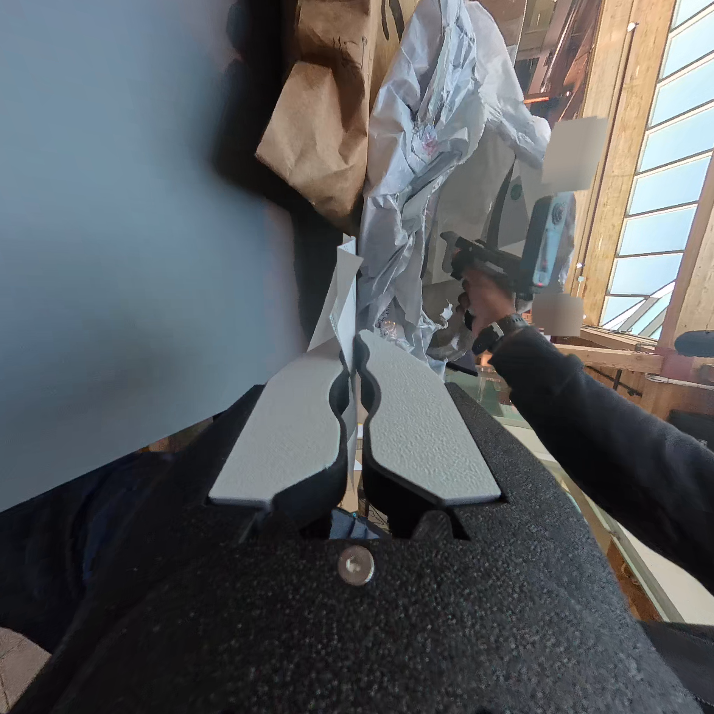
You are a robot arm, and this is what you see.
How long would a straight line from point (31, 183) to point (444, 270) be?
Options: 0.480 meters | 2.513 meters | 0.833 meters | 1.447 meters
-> 0.480 meters
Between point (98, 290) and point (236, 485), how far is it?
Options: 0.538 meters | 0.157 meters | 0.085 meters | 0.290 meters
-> 0.157 meters
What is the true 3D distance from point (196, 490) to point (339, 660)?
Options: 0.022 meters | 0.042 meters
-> 0.042 meters
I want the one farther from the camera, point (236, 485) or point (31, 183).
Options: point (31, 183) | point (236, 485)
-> point (31, 183)
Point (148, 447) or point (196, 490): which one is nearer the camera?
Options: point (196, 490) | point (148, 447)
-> point (196, 490)
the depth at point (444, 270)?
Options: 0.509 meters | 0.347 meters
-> 0.509 meters
